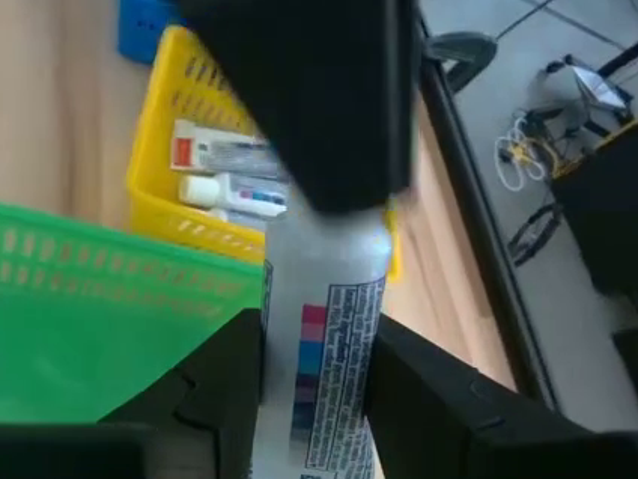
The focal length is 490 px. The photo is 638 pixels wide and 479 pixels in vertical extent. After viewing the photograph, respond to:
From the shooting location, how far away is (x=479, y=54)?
0.504 m

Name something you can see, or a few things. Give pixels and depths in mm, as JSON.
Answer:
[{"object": "white tube", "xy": [330, 345], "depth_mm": 86}]

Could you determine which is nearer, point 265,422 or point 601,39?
point 265,422

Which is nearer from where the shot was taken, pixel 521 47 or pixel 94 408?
pixel 94 408

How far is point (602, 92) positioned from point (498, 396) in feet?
10.721

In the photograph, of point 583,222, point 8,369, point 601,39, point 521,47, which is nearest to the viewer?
point 8,369

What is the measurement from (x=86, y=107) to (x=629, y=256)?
7.579ft

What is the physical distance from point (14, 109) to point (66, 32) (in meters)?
0.069

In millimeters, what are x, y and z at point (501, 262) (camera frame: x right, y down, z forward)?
(144, 19, 403)

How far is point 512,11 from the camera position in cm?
312.1

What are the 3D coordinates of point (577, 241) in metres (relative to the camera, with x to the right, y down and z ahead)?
(1.137, 0.011, 2.269)

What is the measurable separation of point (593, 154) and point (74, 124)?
2.368 meters

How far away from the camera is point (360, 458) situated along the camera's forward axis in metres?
0.095

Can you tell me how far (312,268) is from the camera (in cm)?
8.0

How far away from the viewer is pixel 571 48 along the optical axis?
3.336m

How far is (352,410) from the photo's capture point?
91mm

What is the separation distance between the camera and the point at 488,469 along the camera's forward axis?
5.7cm

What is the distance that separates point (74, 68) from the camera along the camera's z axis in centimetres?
27.6
